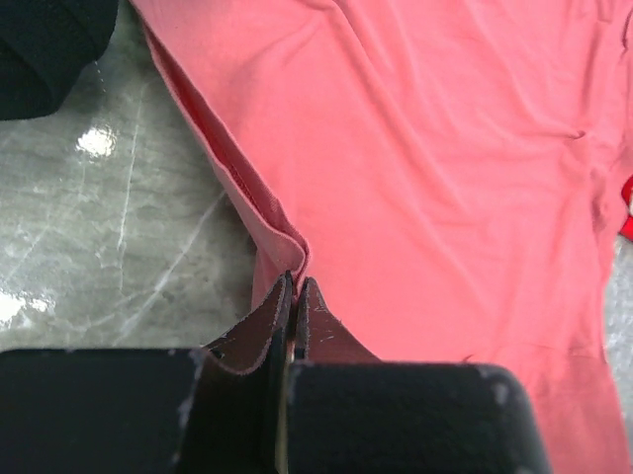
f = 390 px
Q: which one closer to camera, the spot at pixel x=191, y=301 or the spot at pixel x=468, y=40?
A: the spot at pixel x=191, y=301
Q: Is the spot at pixel x=419, y=130 more in the foreground than the spot at pixel x=78, y=291? Write 1 for yes and 0 for no.
A: 0
Q: Estimate the distance that separates the spot at pixel x=468, y=40 and the spot at pixel x=446, y=161.
A: approximately 10.7 centimetres
Q: The spot at pixel x=471, y=163 closer than the spot at pixel x=199, y=121? Write 1 for yes and 0 for no.
A: 0
